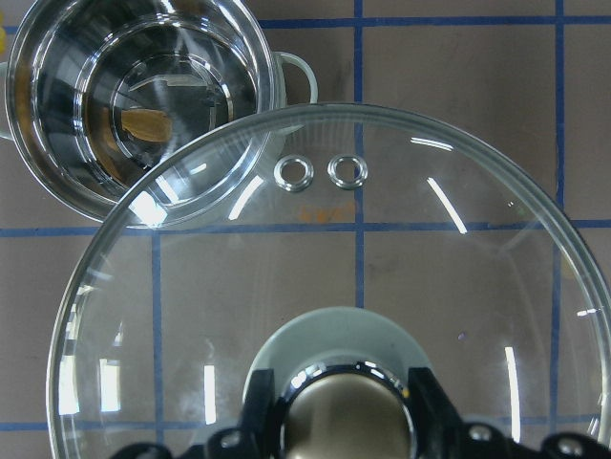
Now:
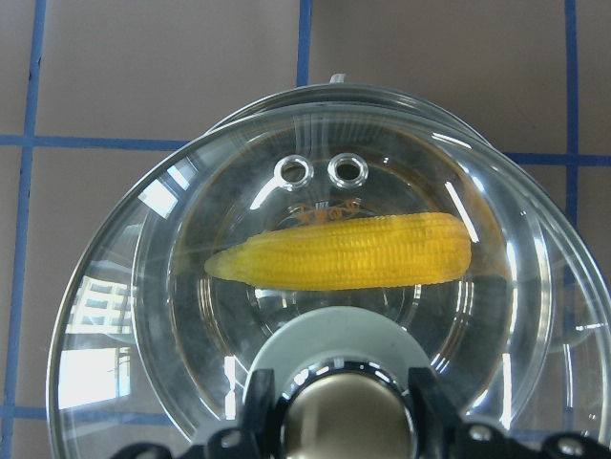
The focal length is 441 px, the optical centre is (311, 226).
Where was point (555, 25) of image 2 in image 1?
out of view
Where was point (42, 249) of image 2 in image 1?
out of view
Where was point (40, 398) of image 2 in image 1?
out of view
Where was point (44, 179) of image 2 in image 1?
out of view
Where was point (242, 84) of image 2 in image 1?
out of view
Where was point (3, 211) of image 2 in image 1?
out of view
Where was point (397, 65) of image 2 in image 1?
out of view
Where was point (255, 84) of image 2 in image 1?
out of view
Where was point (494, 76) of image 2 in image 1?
out of view
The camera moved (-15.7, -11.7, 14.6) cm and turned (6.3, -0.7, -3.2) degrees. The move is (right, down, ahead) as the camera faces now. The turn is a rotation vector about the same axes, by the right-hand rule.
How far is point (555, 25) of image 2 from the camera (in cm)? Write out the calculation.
Same point in image 1: out of view, so can't triangulate
Depth by eye ≈ 39.4 cm
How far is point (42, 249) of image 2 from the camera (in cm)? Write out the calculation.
Same point in image 1: out of view, so can't triangulate
Depth by eye ≈ 39.0 cm
